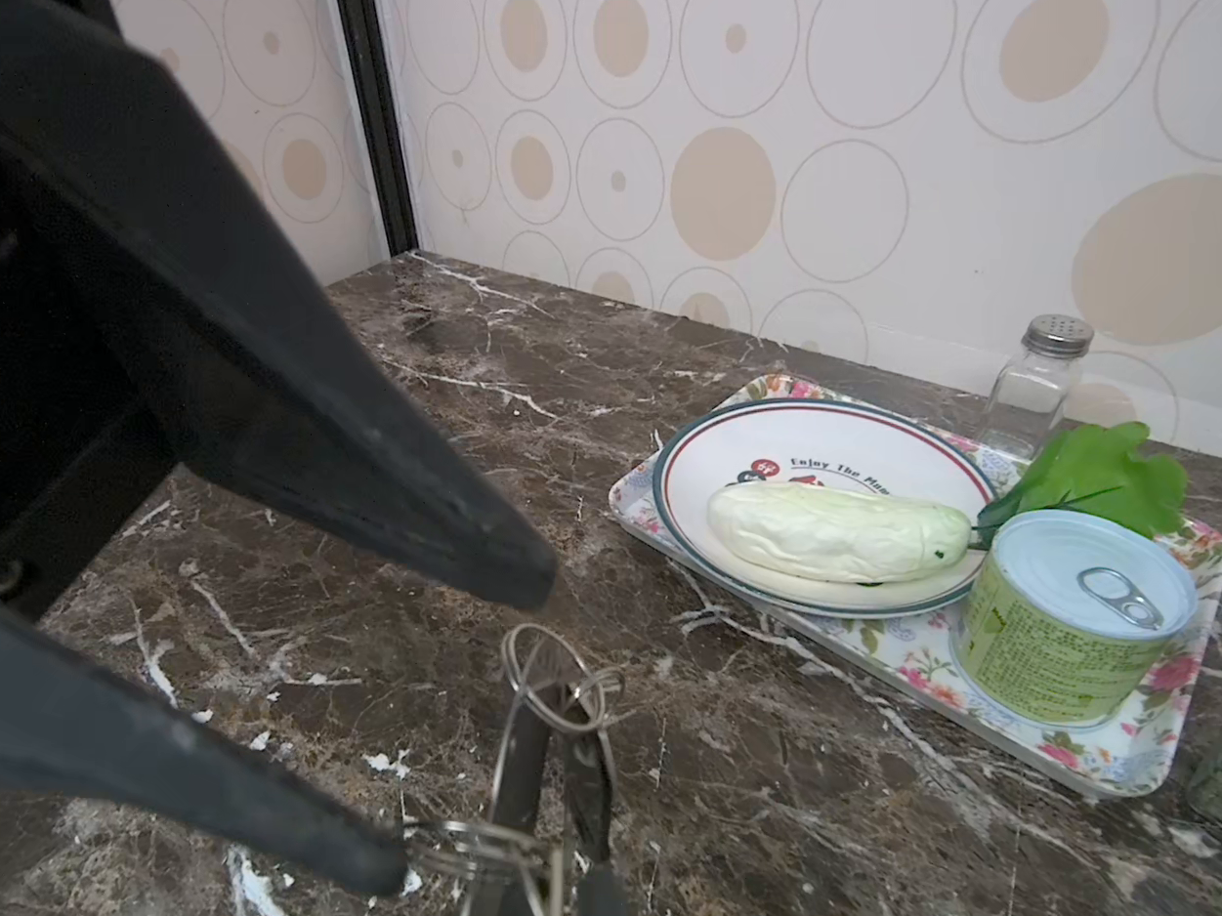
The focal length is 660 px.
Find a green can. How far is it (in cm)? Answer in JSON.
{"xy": [1081, 599], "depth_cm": 27.6}
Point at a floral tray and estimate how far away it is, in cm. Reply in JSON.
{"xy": [1107, 761], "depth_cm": 28.9}
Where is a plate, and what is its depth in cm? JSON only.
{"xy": [794, 439], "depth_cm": 45.6}
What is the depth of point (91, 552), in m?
0.113
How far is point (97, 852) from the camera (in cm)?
28.6
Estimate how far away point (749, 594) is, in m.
0.345
